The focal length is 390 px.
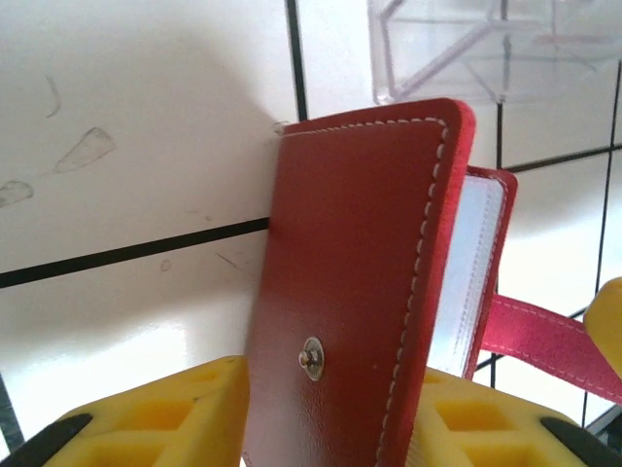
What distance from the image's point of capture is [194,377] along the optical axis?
0.256 feet

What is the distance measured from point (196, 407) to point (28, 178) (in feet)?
0.241

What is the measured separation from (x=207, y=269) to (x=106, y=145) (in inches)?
1.80

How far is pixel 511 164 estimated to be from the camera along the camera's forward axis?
0.182 meters

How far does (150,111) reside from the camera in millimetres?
106

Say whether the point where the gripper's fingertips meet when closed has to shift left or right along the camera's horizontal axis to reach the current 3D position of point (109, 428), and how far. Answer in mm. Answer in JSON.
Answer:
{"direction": "left", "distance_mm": 33}

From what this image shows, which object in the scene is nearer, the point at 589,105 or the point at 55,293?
the point at 55,293

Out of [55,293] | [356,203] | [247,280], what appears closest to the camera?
[356,203]

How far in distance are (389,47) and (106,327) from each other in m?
0.131

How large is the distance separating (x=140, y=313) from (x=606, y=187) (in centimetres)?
26.1

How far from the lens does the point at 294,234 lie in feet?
0.349

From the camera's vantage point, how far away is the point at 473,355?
13.0 centimetres

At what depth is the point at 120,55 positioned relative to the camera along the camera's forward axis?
100 millimetres

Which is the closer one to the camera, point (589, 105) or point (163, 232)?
point (163, 232)

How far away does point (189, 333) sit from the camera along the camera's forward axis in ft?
0.404

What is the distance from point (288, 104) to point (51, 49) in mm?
64

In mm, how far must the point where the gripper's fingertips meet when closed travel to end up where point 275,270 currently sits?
35

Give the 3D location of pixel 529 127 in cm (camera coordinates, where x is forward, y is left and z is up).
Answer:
(18.3, -10.6, 5.2)

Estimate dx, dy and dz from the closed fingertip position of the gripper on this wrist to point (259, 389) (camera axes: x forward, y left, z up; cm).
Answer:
(2.2, 1.6, -1.2)

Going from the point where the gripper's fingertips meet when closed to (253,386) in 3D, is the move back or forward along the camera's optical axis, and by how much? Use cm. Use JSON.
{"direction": "forward", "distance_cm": 2.8}

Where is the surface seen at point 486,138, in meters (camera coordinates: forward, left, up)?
(0.171, -0.079, 0.043)

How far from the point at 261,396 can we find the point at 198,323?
0.100ft

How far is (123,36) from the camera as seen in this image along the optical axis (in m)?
0.099

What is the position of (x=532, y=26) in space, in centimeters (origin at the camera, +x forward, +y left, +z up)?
(16.9, -9.9, 9.3)

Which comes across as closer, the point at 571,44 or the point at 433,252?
the point at 433,252

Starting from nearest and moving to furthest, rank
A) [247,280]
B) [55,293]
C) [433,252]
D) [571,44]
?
1. [433,252]
2. [55,293]
3. [247,280]
4. [571,44]

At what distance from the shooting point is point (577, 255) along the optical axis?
0.227 meters
